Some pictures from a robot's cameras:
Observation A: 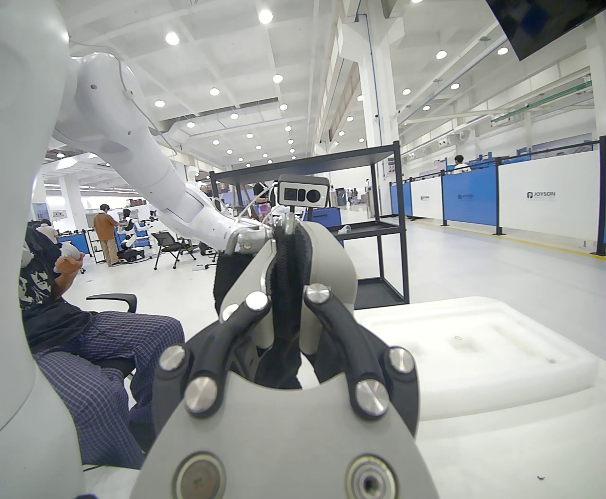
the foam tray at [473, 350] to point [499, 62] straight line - 6.0 m
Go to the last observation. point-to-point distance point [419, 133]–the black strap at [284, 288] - 6.7 m
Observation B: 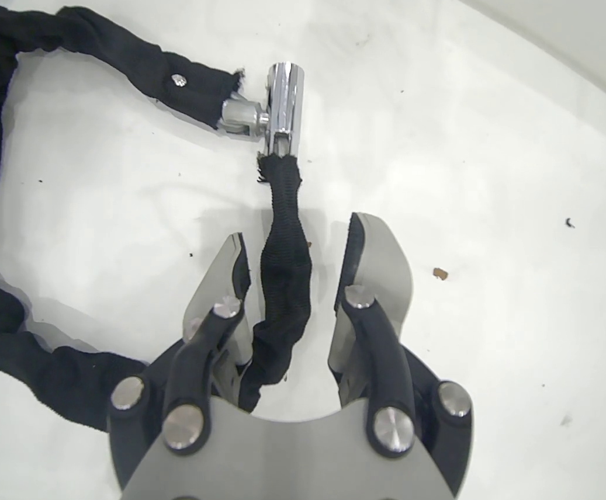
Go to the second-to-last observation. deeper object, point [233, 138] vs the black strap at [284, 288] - point [233, 138]
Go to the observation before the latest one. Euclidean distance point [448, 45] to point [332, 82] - 2.1 m
